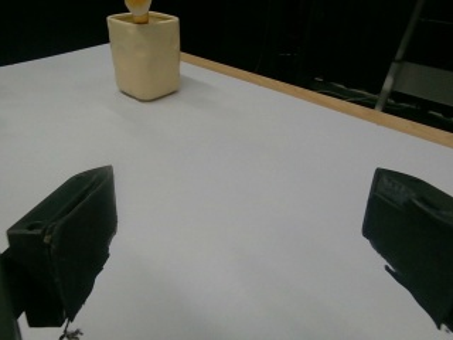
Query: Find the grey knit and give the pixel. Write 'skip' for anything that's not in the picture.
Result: skip
